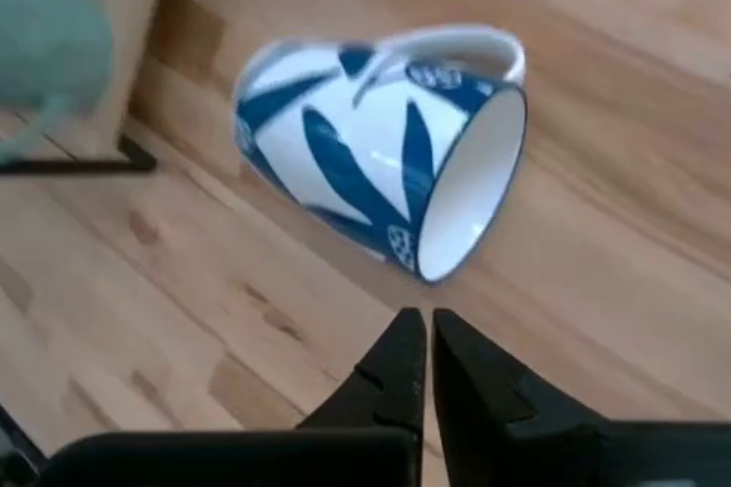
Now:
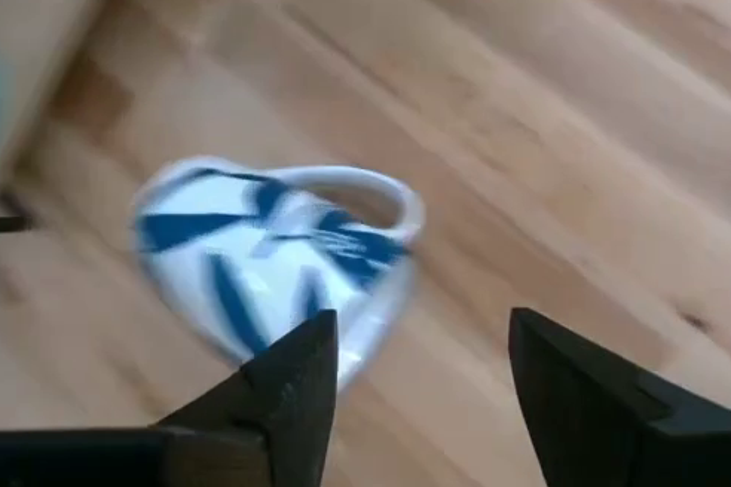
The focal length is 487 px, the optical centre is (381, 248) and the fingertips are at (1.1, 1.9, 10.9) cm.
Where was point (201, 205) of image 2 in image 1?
[290, 72]
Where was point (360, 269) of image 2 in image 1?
[461, 97]
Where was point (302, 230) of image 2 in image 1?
[398, 73]
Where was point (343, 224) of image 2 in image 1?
[441, 66]
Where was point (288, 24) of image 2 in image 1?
out of view
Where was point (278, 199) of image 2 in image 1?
[371, 57]
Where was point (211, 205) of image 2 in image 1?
[302, 72]
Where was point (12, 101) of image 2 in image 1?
[121, 42]
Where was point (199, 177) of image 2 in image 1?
[287, 53]
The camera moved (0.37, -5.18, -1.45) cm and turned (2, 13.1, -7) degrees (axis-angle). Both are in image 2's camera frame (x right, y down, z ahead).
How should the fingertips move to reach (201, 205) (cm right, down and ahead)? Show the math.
In image 1: (290, 72)
Lens distortion: small
Without the rotation = (290, 72) rotated by (-2, -13.1, 7) degrees = (193, 63)
Shift in y = 63 - 205 = -142 px
Pixels from centre = 63 - 248 = -185 px
Depth = (focal length * move down - pixels from centre * move ahead) / shift = (487 * (-5.18) - (-185) * (-1.45)) / (-142) = (-2522.66 - 268.25) / (-142) = -2790.91 / (-142) = 19.7 cm
Right of the camera = (x - centre x) * depth / focal length = (201 - 381) * 19.7 / 487 = -7.3 cm
Down from the camera = (y - centre y) * depth / focal length = (205 - 248) * 19.7 / 487 = -1.7 cm
Offset = (right, down, depth) - fingertips = (-7.3, -1.7, 19.7) - (1.1, 1.9, 10.9) = (-8.4, -3.6, 8.8) cm
Would closing now pinch that exact spot? no
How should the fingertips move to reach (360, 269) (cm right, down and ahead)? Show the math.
In image 1: (461, 97)
Lens distortion: small
Without the rotation = (461, 97) rotated by (-2, -13.1, 7) degrees = (365, 121)
Shift in y = 121 - 269 = -148 px
Pixels from centre = 121 - 248 = -127 px
Depth = (focal length * move down - pixels from centre * move ahead) / shift = (487 * (-5.18) - (-127) * (-1.45)) / (-148) = (-2522.66 - 184.15) / (-148) = -2706.81 / (-148) = 18.3 cm
Right of the camera = (x - centre x) * depth / focal length = (360 - 381) * 18.3 / 487 = -0.8 cm
Down from the camera = (y - centre y) * depth / focal length = (269 - 248) * 18.3 / 487 = 0.8 cm
Offset = (right, down, depth) - fingertips = (-0.8, 0.8, 18.3) - (1.1, 1.9, 10.9) = (-1.9, -1.1, 7.4) cm
Would closing now pinch that exact spot? no
